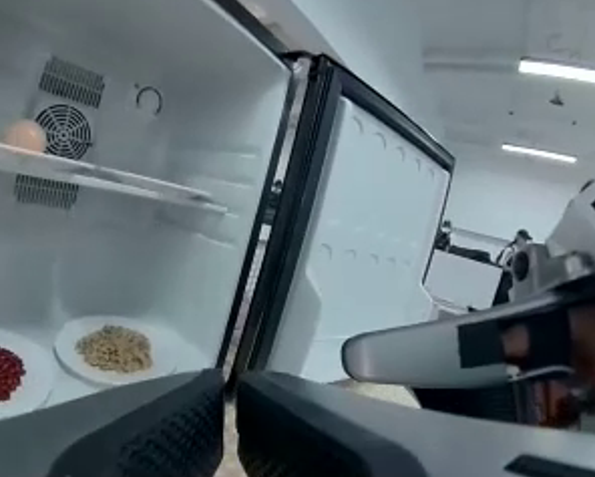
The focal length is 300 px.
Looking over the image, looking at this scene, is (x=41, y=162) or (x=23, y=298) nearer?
(x=41, y=162)

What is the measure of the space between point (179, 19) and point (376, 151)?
324 millimetres

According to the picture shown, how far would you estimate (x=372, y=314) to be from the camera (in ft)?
1.728

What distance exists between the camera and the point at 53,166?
0.181 meters

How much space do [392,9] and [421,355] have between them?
3416 millimetres

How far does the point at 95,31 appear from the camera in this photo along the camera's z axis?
26.0cm

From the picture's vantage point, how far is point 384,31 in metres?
2.475

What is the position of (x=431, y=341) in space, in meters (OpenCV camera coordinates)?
(0.059, 0.045, 0.131)

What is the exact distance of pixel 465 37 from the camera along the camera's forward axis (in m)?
3.039

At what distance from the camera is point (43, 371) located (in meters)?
0.224

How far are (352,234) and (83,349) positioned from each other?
387 millimetres

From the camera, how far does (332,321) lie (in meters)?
0.452

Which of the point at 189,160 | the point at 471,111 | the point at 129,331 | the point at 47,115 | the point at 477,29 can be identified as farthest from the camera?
the point at 471,111

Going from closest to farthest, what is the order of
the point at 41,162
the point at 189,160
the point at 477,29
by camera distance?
the point at 41,162, the point at 189,160, the point at 477,29

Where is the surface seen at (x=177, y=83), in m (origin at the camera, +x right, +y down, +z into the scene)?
(-0.178, -0.242, 0.410)

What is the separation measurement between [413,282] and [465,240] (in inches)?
215.37

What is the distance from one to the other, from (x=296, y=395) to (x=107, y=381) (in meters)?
0.281

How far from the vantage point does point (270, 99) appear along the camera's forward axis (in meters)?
0.366

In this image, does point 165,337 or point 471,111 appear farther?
point 471,111

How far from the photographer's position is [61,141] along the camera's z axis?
30.1cm

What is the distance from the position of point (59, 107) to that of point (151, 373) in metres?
0.356

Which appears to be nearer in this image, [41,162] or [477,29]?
[41,162]

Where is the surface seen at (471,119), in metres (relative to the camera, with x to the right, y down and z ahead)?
(2.950, -1.895, 4.702)
